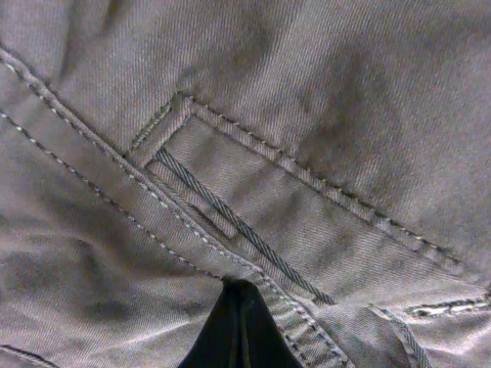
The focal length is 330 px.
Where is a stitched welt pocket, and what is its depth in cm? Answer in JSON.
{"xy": [255, 199], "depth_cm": 8.1}
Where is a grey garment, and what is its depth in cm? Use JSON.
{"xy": [357, 119], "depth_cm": 7.3}
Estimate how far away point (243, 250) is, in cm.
8.4
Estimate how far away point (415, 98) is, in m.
0.07
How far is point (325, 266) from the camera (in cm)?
8.4
